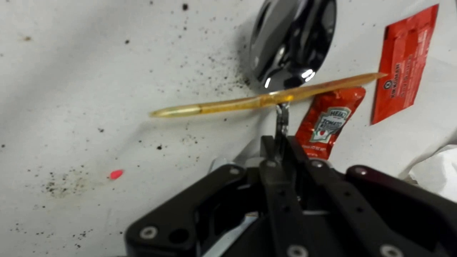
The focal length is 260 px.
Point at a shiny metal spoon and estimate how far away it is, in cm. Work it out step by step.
Location: (292, 43)
Opposite edges: (249, 46), (330, 46)
Size in pixels = 330 - 249 = 81 px
Real size ~ 4.1 cm
Depth = focal length * real size / size in pixels = 260 * 4.1 / 81 = 13.2 cm
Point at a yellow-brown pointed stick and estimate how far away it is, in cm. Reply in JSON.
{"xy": [228, 104], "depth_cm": 15.1}
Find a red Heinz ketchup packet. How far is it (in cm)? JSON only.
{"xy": [330, 125], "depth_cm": 19.1}
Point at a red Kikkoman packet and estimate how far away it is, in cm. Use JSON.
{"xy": [405, 61], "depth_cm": 19.6}
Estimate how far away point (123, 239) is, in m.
0.079
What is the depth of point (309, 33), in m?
0.127
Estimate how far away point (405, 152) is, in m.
0.281
